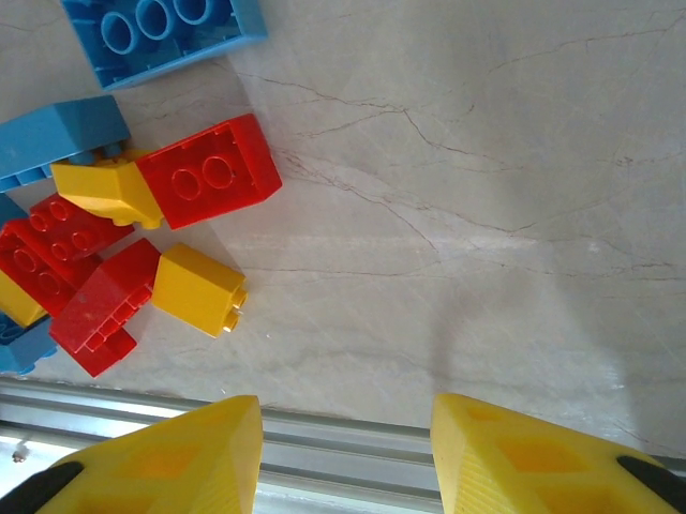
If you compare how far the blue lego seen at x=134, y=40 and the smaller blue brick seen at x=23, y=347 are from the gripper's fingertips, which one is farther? the smaller blue brick
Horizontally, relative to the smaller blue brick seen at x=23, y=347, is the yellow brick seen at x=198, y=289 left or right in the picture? right
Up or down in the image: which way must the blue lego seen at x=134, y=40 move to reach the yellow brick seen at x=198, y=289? down
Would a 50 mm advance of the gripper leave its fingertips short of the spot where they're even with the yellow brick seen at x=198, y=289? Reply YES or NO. YES
